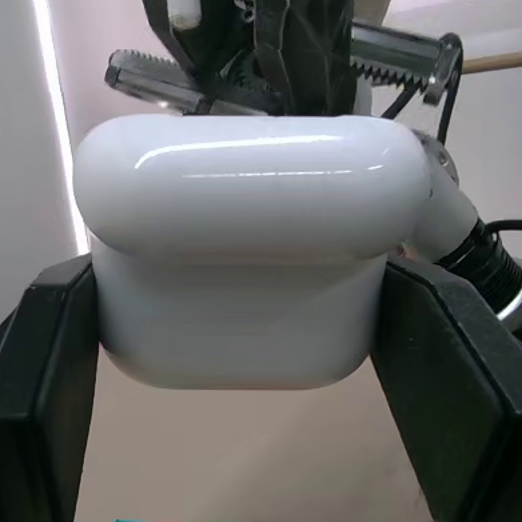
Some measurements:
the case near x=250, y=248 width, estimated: 4.4cm
